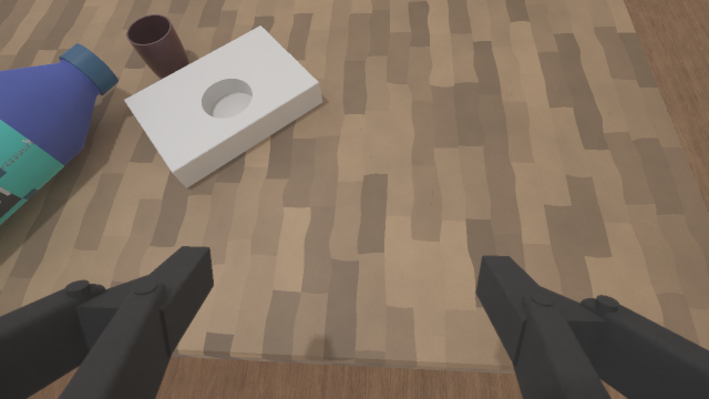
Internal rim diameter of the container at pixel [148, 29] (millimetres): 28 mm
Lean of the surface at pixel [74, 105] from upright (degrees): 9 degrees
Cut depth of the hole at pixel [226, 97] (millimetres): 13 mm
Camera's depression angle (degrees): 63 degrees
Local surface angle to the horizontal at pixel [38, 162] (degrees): 88 degrees
